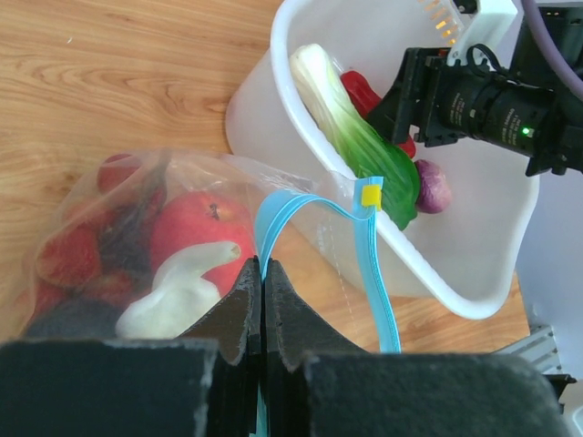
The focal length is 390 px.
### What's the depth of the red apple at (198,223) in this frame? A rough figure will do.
The range from the camera to the red apple at (198,223) is 10 inches.

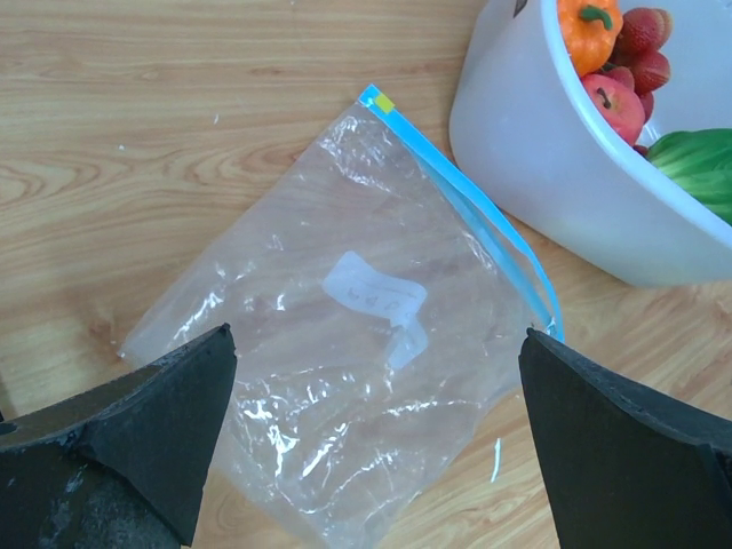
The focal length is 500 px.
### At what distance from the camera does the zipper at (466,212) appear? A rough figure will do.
The zipper at (466,212) appears at a camera distance of 16 inches.

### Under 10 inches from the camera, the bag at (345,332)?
no

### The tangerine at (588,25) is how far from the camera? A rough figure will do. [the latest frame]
The tangerine at (588,25) sits 14 inches from the camera.

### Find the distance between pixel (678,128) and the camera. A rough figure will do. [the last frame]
Measured from the camera, pixel (678,128) is 21 inches away.

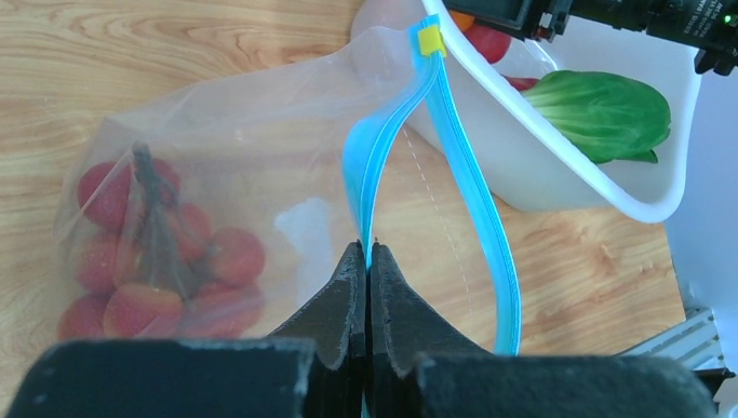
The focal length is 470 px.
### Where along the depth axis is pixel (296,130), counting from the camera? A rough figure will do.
The camera sees pixel (296,130) at a depth of 16 inches.

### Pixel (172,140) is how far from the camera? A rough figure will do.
Pixel (172,140) has a depth from the camera of 14 inches.

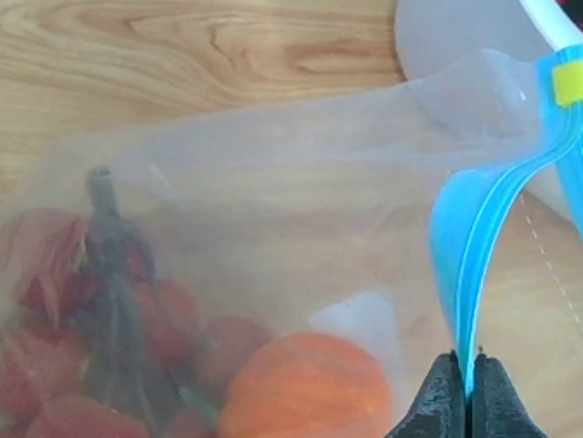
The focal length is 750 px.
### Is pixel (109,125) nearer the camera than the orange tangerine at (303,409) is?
no

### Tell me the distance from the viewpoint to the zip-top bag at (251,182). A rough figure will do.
The z-distance from the camera to the zip-top bag at (251,182) is 15 inches.

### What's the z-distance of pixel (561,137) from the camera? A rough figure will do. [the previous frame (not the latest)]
The range from the camera to pixel (561,137) is 14 inches.

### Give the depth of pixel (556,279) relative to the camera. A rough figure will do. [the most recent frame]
Measured from the camera, pixel (556,279) is 18 inches away.

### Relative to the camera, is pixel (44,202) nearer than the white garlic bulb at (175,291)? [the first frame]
no

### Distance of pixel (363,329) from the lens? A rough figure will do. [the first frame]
Pixel (363,329) sits 19 inches from the camera.

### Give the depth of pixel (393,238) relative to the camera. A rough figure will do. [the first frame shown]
The distance from the camera to pixel (393,238) comes out to 12 inches.

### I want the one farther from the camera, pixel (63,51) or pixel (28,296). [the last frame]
Comparing pixel (63,51) with pixel (28,296), the object at greater depth is pixel (63,51).

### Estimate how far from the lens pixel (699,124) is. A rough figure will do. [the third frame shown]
From the lens, pixel (699,124) is about 27 inches away.

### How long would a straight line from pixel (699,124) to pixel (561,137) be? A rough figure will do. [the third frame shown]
A string stretched from pixel (699,124) to pixel (561,137) would measure 19 inches.

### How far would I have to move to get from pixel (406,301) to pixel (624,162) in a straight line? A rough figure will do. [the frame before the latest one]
Pixel (406,301) and pixel (624,162) are 18 inches apart.

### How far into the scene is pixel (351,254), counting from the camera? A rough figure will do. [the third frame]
The estimated depth of pixel (351,254) from the camera is 5 inches.

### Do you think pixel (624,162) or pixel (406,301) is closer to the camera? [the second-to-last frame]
When pixel (624,162) and pixel (406,301) are compared by distance to the camera, the closer is pixel (406,301).

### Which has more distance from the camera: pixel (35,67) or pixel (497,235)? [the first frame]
Between pixel (497,235) and pixel (35,67), the object deeper in the scene is pixel (497,235).

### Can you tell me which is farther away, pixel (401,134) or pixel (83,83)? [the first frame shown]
Given pixel (401,134) and pixel (83,83), the farther one from the lens is pixel (401,134).

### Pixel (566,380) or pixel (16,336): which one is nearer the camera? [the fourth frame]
Comparing pixel (566,380) with pixel (16,336), the nearer to the camera is pixel (16,336).

